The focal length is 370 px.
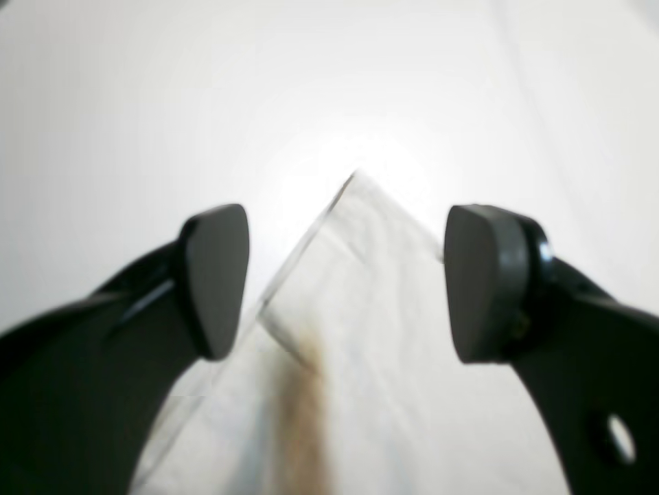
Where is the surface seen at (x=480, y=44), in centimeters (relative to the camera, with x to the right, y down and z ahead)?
(12.0, -16.0, 28.8)

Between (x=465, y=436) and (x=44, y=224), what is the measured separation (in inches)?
10.00

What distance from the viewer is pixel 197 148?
223 millimetres

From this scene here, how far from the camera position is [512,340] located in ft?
0.268

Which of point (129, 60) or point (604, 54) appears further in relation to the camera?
point (604, 54)

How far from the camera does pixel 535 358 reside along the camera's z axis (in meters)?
0.078

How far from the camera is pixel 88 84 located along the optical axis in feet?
0.719

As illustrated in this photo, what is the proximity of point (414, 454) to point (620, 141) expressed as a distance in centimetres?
29.2

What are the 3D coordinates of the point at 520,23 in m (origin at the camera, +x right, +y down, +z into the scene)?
(0.160, -0.188, 0.303)

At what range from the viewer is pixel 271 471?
189mm

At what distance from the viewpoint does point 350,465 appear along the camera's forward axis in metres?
0.196

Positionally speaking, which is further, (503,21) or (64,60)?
(503,21)

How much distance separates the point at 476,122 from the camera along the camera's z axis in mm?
267

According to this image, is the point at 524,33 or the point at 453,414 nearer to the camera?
the point at 453,414

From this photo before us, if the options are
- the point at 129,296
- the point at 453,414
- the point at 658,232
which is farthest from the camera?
the point at 658,232

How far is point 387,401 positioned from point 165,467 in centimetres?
11.6

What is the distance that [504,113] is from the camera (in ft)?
0.899

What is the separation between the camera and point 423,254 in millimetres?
232

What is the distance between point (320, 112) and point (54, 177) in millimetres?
153

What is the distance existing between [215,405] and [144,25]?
22.6cm

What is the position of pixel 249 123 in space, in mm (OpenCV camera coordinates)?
(-48, -76, 233)

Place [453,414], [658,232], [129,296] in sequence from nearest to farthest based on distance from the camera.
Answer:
[129,296], [453,414], [658,232]

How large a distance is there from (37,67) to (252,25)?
0.126 meters
